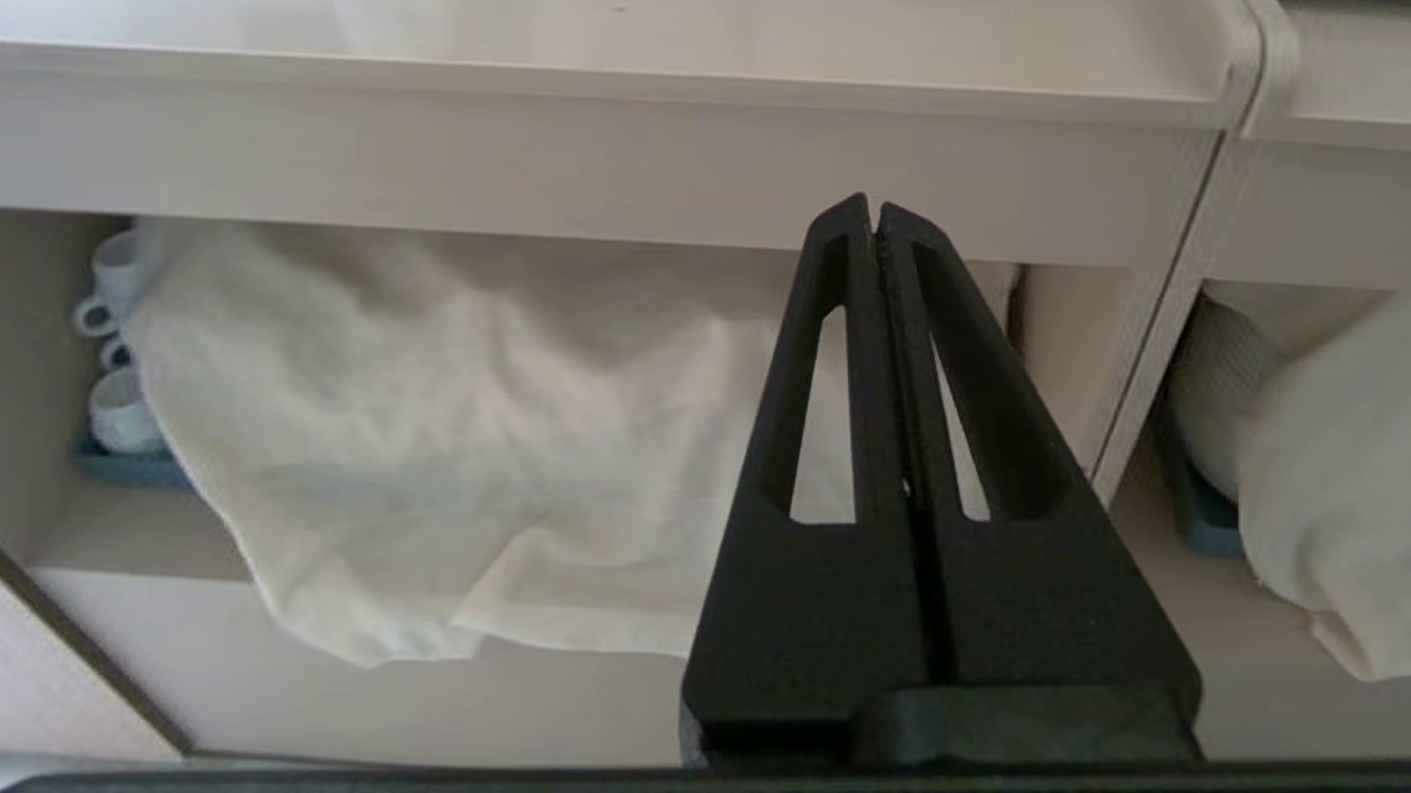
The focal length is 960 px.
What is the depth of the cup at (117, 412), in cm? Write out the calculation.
Real size ≈ 7.2 cm
Edge pixels: (102, 377), (136, 454)
Size in the image = √((136 − 102)² + (454 − 377)²) = 84 px
Depth = focal length × real size / size in the image = 960 × 7.2 / 84 = 82.3 cm
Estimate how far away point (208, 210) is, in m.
0.50
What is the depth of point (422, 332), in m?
0.73
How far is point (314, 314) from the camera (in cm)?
75.4
